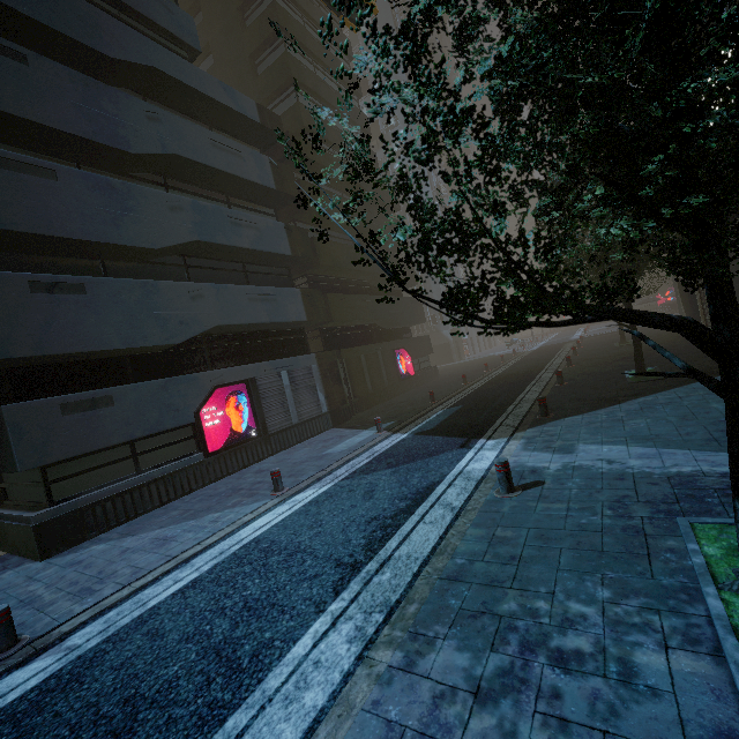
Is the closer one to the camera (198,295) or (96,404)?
(96,404)

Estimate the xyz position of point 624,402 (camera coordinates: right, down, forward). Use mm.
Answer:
(6821, 882, 9898)

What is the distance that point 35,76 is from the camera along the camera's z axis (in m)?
9.61

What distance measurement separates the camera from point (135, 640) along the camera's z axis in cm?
456

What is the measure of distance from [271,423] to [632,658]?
41.0 ft

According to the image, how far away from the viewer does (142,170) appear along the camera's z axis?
1277 cm

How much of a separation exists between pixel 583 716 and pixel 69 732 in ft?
14.5

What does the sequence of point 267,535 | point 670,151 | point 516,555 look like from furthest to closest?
point 267,535 > point 516,555 > point 670,151

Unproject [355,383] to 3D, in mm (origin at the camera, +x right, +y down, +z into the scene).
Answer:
(-769, 769, 19688)

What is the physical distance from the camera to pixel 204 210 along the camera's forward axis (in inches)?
521

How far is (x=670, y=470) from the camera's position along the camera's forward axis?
5594 mm

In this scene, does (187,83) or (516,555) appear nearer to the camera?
(516,555)

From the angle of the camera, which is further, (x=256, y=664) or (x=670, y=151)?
(x=256, y=664)

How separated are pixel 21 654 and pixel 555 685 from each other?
6.40 m

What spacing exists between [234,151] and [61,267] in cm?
807

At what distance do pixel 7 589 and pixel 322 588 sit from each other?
6734 millimetres

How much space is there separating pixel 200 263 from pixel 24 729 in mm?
13456

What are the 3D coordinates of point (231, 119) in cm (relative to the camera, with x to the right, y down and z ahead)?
(-591, -1071, 1584)

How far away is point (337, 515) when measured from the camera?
273 inches

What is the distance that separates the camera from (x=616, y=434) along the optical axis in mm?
7633

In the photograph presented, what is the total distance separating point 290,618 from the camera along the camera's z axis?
14.1ft

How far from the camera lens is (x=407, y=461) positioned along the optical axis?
30.6 ft

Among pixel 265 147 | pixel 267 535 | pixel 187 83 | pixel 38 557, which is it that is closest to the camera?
pixel 267 535
